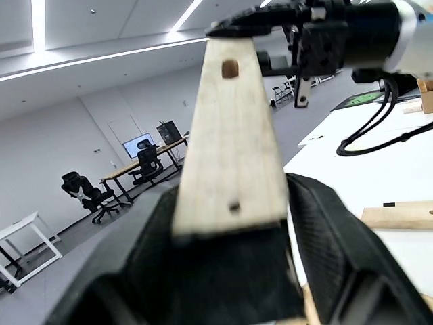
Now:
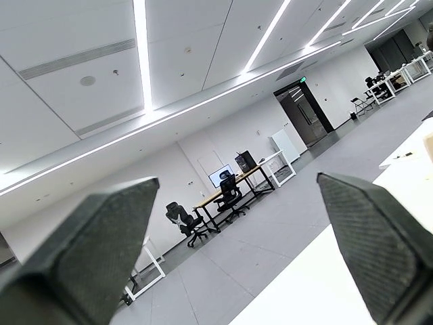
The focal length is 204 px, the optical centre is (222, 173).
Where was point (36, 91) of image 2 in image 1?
out of view
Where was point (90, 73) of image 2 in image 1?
out of view
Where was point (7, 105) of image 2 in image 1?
out of view
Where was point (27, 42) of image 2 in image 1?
out of view
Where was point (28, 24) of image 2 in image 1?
out of view
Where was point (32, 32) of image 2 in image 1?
out of view
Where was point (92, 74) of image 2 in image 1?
out of view
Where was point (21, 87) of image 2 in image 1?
out of view
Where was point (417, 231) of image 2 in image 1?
on the gripper
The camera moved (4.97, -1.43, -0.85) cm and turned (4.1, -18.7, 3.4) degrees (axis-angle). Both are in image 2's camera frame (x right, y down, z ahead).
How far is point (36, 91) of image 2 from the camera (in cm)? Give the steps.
In image 1: out of view, so can't triangulate
Estimated depth ≈ 187.2 cm
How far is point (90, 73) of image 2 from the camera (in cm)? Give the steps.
In image 1: out of view, so can't triangulate
Estimated depth ≈ 200.3 cm
